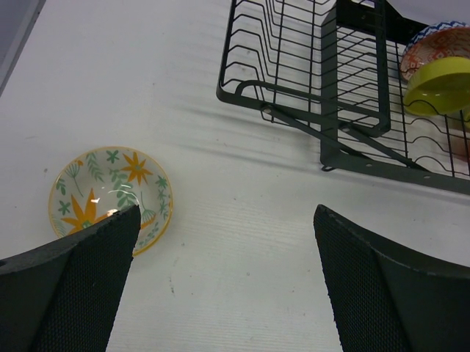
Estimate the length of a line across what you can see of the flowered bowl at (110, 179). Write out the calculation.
Physical span ≈ 12.2 cm
Edge pixels: (54, 182), (172, 211)
Span in pixels = √((172 − 54)² + (211 − 182)²) = 122 px
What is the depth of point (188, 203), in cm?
38.0
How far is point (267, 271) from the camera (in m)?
0.379
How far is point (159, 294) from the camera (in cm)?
34.2
